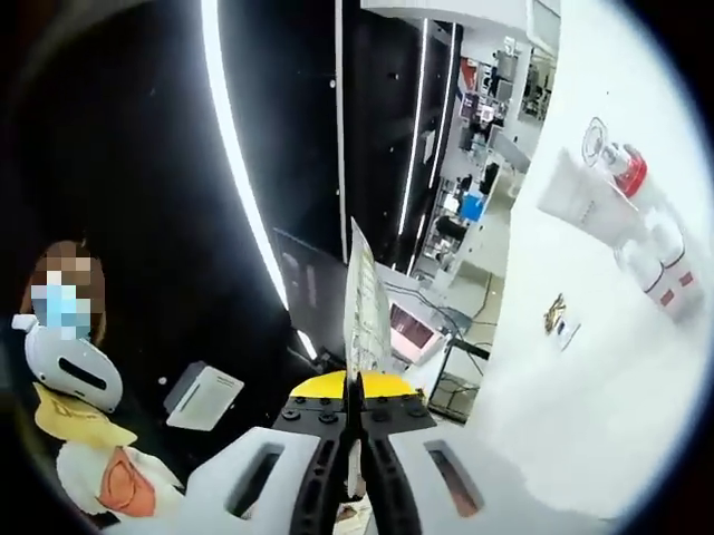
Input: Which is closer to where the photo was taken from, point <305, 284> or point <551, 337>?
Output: point <551, 337>
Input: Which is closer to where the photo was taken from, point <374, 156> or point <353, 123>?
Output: point <353, 123>
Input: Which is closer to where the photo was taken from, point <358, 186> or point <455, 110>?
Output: point <358, 186>
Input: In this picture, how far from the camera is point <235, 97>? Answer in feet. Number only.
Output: 4.8
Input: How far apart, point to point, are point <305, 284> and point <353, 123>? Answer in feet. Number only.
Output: 9.4
